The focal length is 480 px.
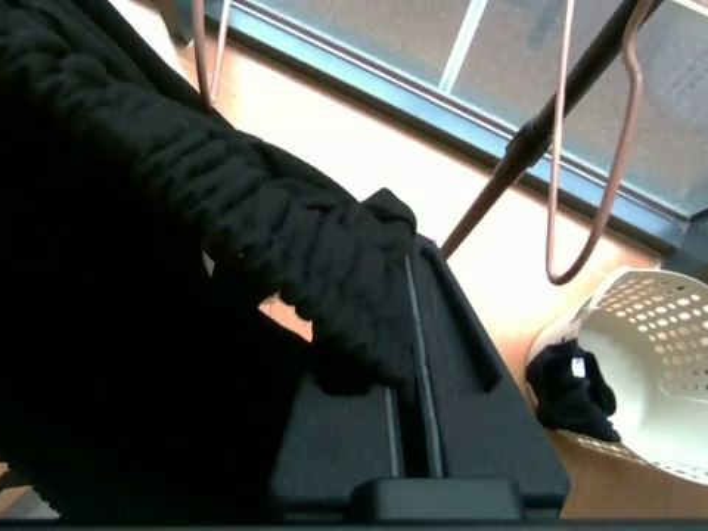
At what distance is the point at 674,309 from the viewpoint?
102.3cm

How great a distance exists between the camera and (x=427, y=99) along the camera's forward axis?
4.269ft

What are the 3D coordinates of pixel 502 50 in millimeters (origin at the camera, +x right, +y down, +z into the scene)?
(331, -481, 1069)

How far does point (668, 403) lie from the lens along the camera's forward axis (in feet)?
3.594

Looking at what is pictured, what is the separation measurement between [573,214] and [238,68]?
1.019 metres

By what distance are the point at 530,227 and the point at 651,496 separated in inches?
27.92

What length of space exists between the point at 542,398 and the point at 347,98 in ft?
3.029

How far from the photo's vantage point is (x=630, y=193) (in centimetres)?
127.8

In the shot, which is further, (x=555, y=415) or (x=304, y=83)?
(x=304, y=83)

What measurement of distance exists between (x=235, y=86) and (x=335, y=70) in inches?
11.17

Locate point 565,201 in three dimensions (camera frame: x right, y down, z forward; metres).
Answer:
(0.577, -0.175, 1.305)

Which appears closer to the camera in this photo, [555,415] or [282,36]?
[555,415]

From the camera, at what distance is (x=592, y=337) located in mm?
1183

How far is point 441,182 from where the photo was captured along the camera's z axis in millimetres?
1295

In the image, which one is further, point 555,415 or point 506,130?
point 506,130

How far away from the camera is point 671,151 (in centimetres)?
109.5

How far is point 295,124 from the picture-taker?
4.286 feet

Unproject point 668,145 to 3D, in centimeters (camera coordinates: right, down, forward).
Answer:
(71.5, -27.3, 108.2)

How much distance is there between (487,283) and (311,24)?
838mm

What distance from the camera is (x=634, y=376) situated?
3.803 feet

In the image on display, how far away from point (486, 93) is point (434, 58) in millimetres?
160
